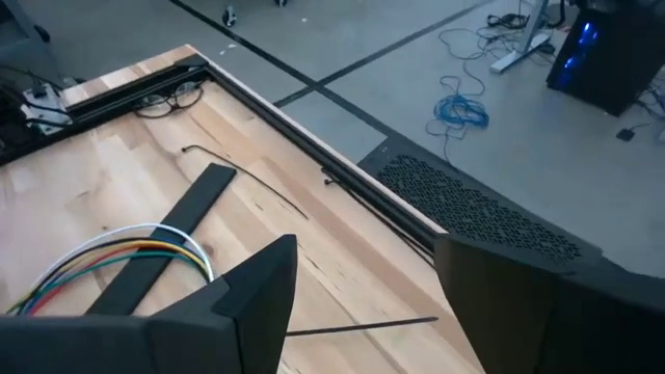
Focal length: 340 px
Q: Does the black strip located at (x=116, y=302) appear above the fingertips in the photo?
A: no
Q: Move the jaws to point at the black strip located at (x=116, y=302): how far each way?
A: left by 28.6 centimetres, down by 22.8 centimetres
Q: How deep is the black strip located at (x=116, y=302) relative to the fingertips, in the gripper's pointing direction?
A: 24.8 centimetres
